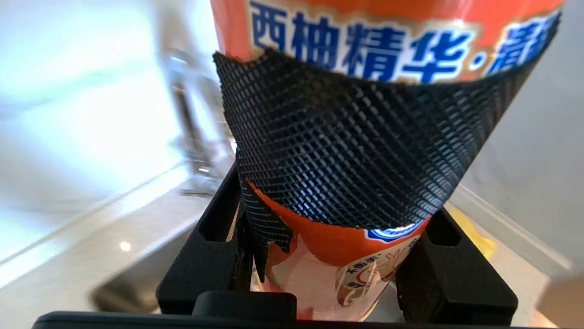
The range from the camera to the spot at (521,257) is 553 millimeters.
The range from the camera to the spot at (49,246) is 479 millimeters.
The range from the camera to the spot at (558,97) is 397 millimeters.
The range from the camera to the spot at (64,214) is 464 millimeters.
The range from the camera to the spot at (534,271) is 538 millimeters.
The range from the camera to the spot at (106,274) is 503 millimeters.
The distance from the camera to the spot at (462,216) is 591 millimeters.
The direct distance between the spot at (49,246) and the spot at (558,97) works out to 794 millimeters.
